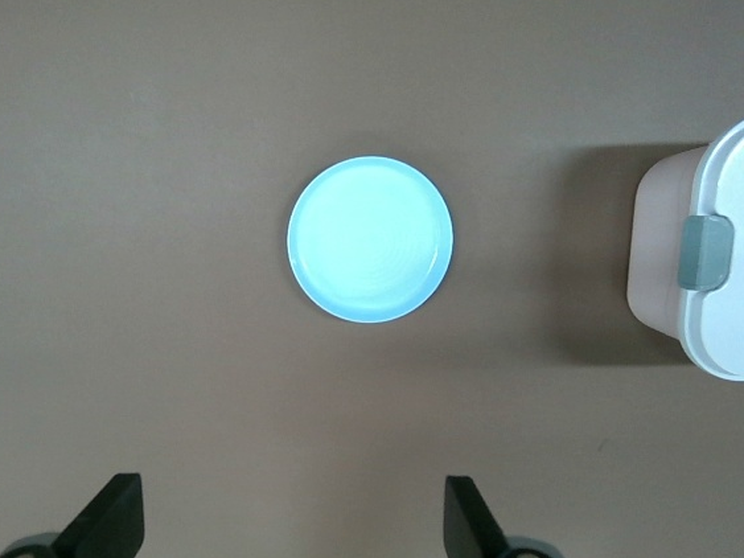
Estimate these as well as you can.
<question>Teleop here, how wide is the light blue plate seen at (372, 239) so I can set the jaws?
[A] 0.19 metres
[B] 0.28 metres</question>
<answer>[A] 0.19 metres</answer>
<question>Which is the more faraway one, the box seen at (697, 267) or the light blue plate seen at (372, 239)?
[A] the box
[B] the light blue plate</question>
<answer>[B] the light blue plate</answer>
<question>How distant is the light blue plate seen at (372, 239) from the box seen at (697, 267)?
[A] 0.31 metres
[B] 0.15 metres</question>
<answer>[A] 0.31 metres</answer>
